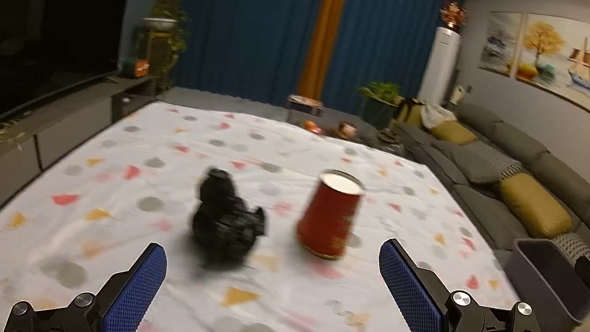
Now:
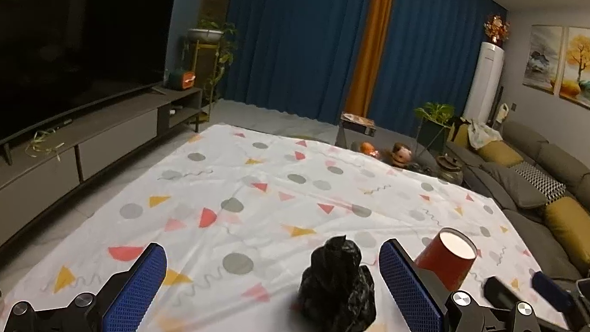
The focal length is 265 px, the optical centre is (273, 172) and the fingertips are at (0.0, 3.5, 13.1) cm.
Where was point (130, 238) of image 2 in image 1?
[69, 189]
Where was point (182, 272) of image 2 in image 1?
[105, 210]
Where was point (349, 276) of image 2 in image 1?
[219, 196]
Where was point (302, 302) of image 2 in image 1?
[194, 229]
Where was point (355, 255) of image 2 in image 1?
[224, 179]
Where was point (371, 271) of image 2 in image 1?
[267, 213]
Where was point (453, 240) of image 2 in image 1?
[338, 179]
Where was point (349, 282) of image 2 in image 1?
[223, 205]
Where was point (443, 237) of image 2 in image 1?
[326, 177]
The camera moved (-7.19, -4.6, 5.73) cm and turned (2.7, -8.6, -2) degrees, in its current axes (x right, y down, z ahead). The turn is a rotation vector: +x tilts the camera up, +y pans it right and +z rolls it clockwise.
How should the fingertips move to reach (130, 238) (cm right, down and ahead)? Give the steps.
Match in image 1: (69, 189)
Lens distortion: too large to triangulate
Depth by eye ≈ 25.6 cm
Right of the camera ≈ -15.9 cm
Down from the camera ≈ 7.4 cm
Offset = (right, down, depth) - fingertips = (-15.9, 7.4, 25.6) - (0.0, 3.5, 13.1) = (-15.9, 3.9, 12.5) cm
If I closed now, would that point be between the fingertips? no
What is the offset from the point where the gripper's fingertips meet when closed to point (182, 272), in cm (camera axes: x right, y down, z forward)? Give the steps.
Match in image 1: (105, 210)
Lens distortion: too large to triangulate
Depth by eye ≈ 23.7 cm
Right of the camera ≈ -9.1 cm
Down from the camera ≈ 9.9 cm
Offset = (right, down, depth) - fingertips = (-9.1, 9.9, 23.7) - (0.0, 3.5, 13.1) = (-9.1, 6.4, 10.6) cm
If I closed now, would that point be between the fingertips? no
